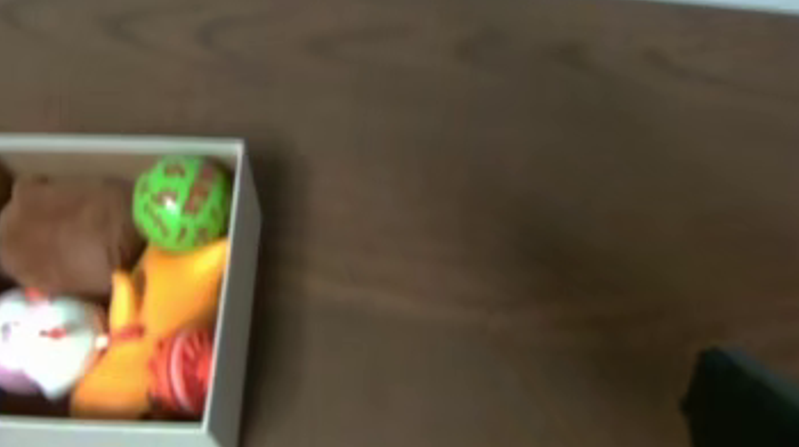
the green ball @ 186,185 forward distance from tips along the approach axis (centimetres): 34.0
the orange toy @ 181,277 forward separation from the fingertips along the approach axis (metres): 0.322
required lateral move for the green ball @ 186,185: left
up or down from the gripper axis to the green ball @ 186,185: down
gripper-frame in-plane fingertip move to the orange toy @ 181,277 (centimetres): 10.0 to the left, 21.7 down
